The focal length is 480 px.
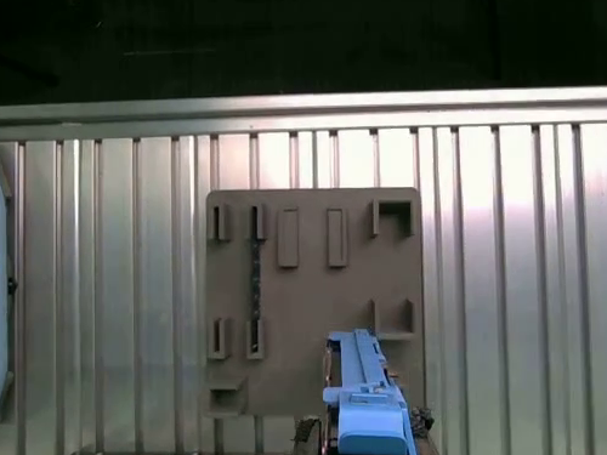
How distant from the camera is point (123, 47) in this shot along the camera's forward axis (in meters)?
1.349

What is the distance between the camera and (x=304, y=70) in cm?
130.4

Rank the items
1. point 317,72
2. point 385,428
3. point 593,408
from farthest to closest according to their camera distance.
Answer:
point 317,72 → point 593,408 → point 385,428

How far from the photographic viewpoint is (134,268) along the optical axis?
0.482 m

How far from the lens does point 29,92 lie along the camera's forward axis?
53.68 inches

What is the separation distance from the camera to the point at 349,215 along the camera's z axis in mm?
460

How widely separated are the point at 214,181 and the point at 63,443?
0.297 m

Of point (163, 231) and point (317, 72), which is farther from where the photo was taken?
point (317, 72)

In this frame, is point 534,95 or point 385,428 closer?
point 385,428

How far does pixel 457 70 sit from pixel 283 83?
18.28 inches

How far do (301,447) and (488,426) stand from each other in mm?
386

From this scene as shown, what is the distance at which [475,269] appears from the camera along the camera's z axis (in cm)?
45.7

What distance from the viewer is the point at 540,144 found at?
46.0 cm

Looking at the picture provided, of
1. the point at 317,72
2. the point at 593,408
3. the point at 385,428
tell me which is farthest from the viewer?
the point at 317,72

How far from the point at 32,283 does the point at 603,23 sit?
145.4 cm

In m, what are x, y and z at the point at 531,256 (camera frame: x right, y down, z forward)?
(0.221, 0.028, 0.453)

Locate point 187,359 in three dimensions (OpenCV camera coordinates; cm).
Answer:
(-11.3, 12.9, 47.1)

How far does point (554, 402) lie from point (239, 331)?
0.310 m

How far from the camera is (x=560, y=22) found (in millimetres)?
1260

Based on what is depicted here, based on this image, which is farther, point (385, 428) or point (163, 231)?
point (163, 231)

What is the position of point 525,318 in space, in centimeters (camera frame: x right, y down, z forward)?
(21.4, 8.8, 45.0)

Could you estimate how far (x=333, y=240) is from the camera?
453 mm

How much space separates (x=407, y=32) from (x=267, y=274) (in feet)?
3.436
